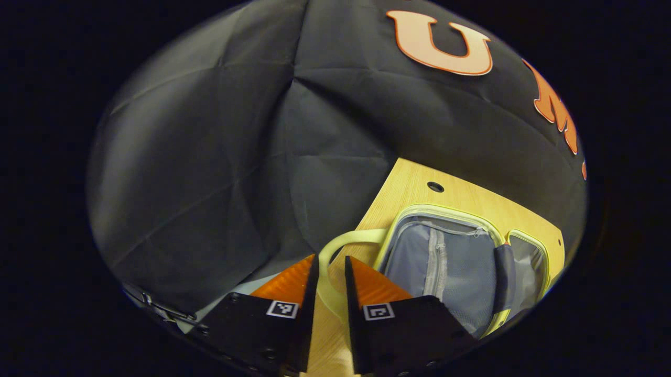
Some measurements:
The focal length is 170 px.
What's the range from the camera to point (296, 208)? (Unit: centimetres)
72.3 cm.

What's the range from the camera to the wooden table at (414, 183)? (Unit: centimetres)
38.1 cm.

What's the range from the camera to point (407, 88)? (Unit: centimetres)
37.0 cm.

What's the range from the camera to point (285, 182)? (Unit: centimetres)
65.3 cm.

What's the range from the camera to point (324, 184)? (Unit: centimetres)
64.5 cm.

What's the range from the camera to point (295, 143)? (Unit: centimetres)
57.2 cm.

